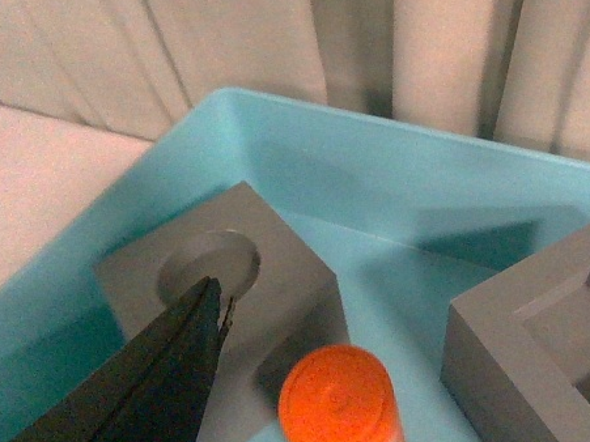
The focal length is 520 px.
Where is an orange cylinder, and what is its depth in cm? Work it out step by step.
Position in the image: (338, 407)
Opposite edges: (277, 408), (397, 408)
Size in the image = 397 - 277 = 120 px
True size: about 4.8 cm
Depth = focal length * true size / size in the image = 520 * 4.8 / 120 = 20.8 cm
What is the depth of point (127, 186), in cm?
29.1
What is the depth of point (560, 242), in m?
0.26
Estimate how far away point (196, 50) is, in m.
0.35
